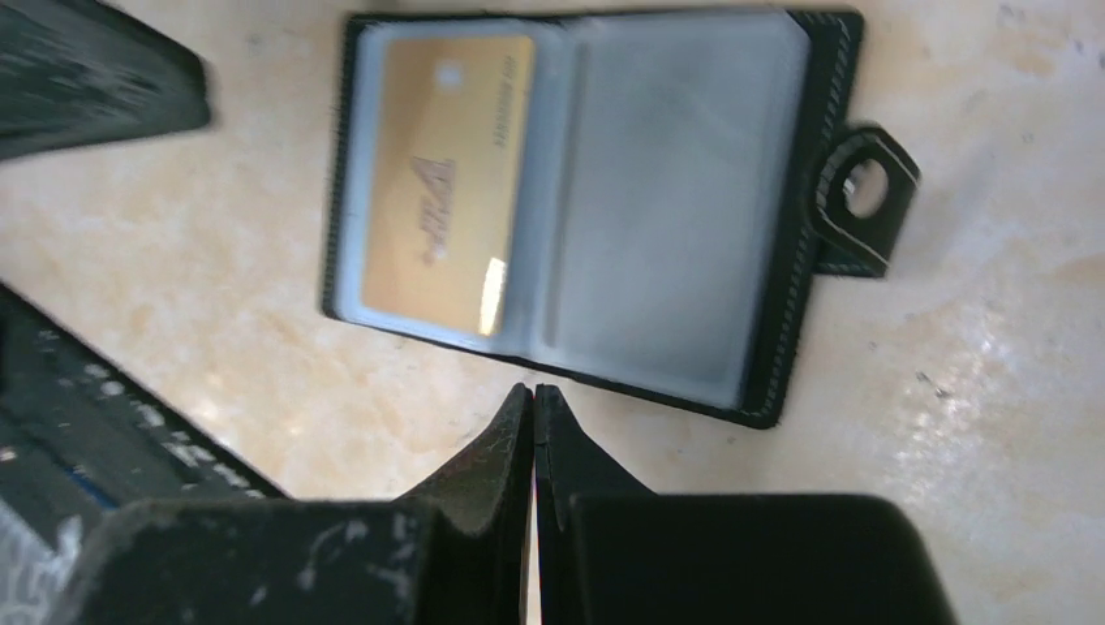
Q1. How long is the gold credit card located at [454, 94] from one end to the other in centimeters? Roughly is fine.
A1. 8

